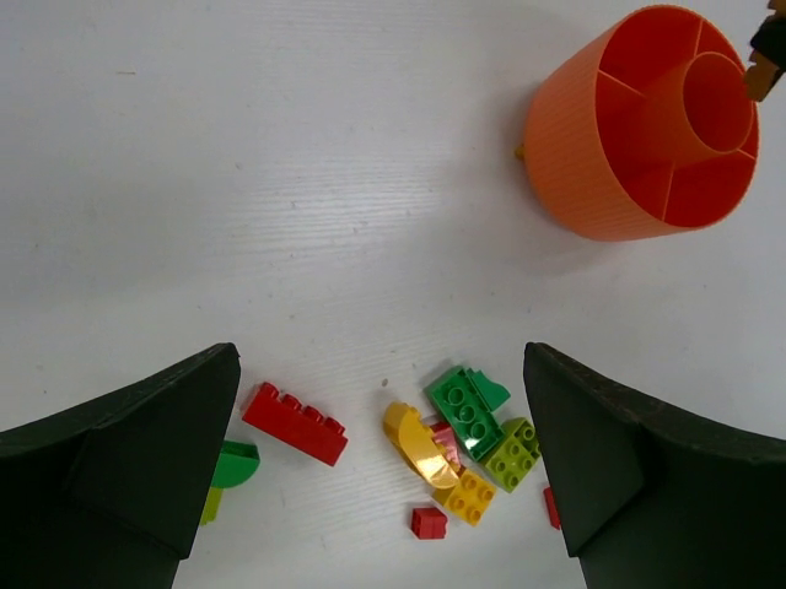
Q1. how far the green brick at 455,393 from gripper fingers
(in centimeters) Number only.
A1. 20.9

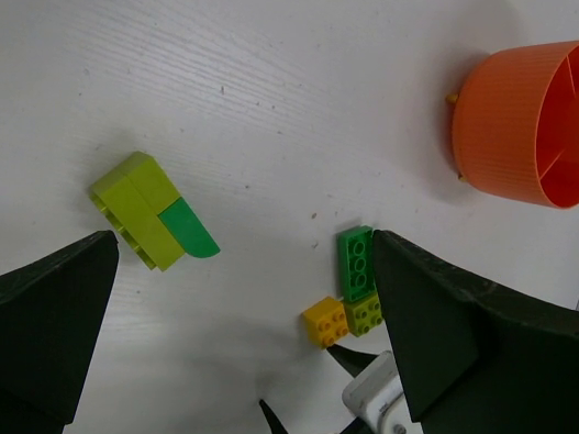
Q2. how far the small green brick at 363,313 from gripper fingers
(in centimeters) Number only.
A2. 27.4

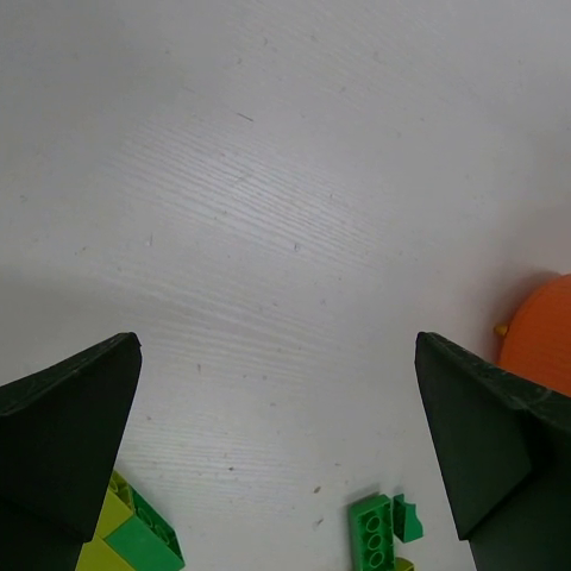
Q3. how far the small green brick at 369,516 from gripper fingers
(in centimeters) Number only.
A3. 25.1

